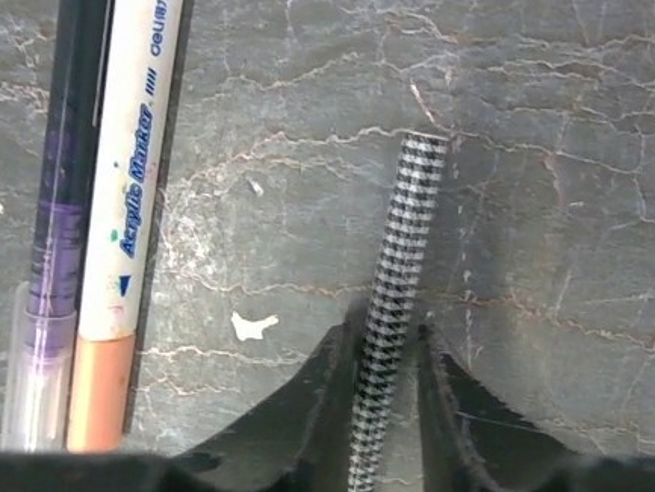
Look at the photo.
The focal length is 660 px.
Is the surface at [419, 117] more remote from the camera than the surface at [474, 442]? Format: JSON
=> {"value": true}
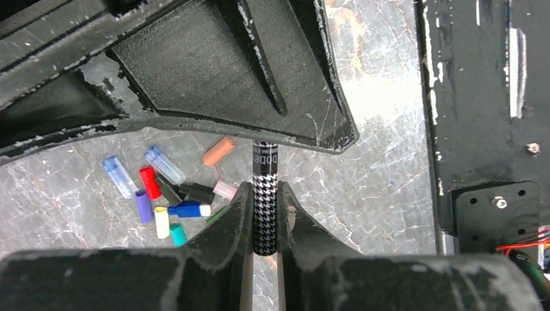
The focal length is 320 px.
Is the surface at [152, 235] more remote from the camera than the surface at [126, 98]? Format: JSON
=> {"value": true}
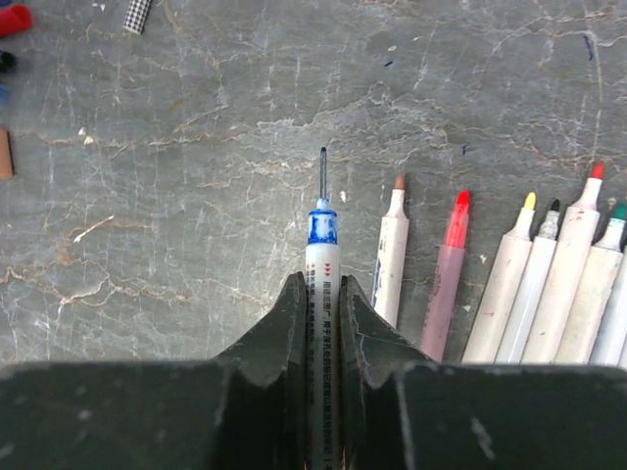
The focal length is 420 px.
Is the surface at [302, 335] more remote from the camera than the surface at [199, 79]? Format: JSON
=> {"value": false}
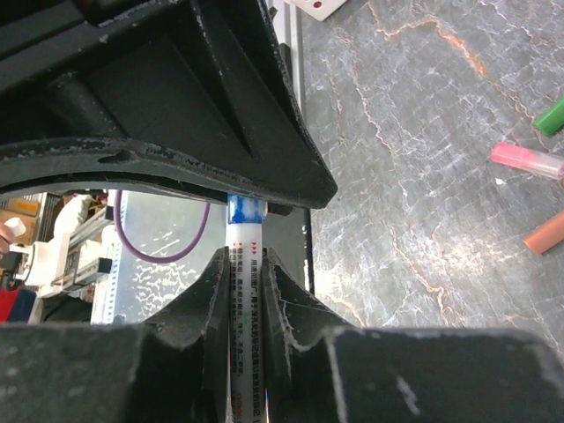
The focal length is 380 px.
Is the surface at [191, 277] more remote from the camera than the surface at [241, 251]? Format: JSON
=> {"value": true}
